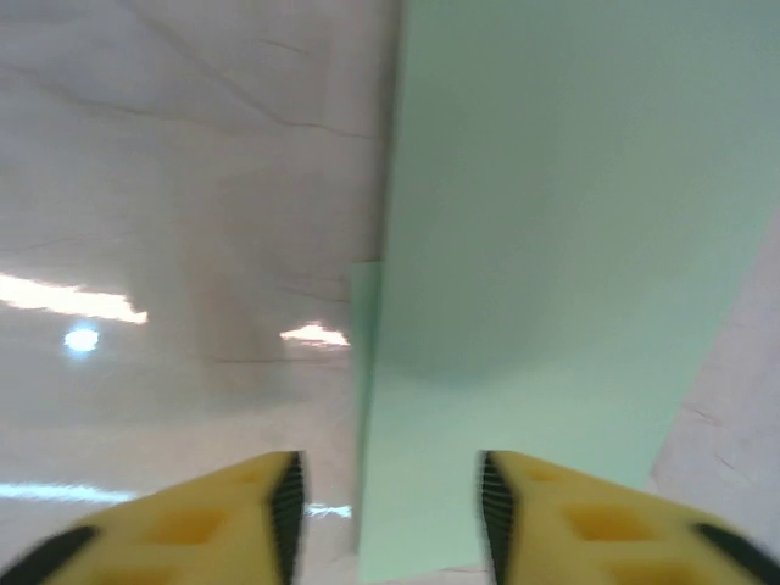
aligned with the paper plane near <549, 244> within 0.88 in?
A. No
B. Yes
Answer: A
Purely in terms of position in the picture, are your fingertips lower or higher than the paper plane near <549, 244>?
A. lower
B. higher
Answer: A
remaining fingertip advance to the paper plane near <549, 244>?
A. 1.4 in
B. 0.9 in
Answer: A
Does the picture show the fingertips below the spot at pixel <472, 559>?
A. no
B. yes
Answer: A
